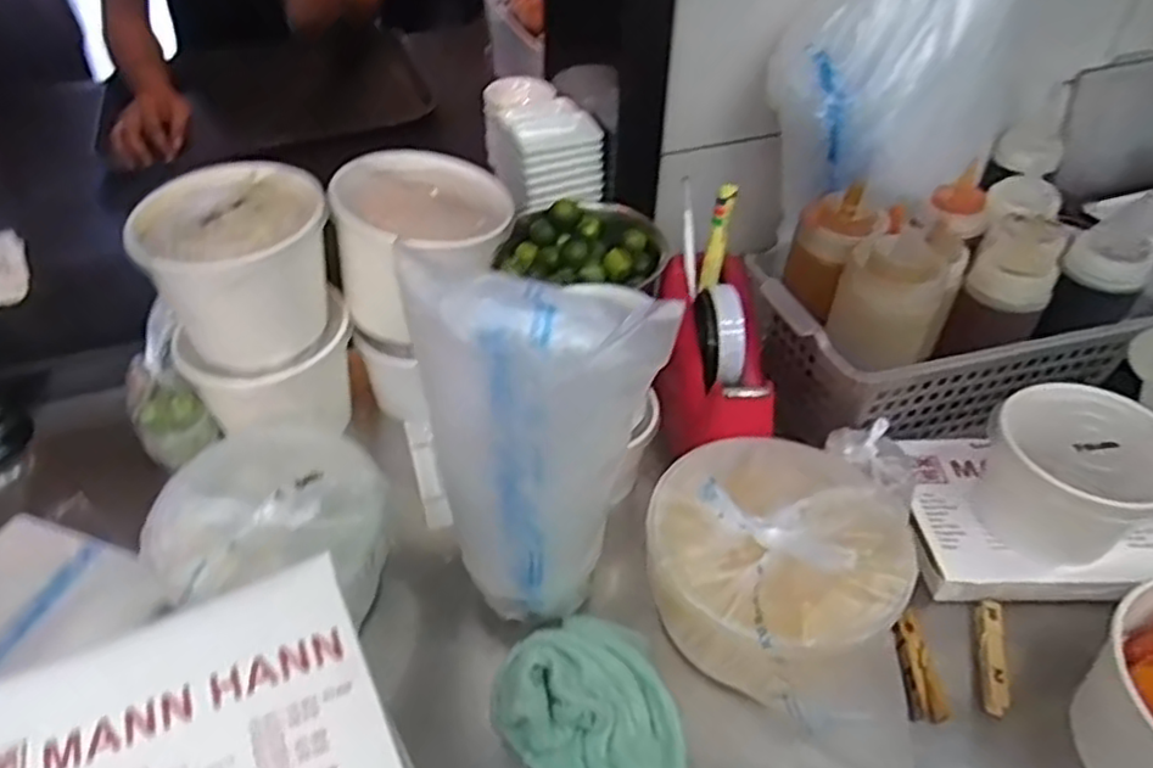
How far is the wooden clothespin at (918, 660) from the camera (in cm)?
47.3
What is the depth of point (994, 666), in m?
0.471
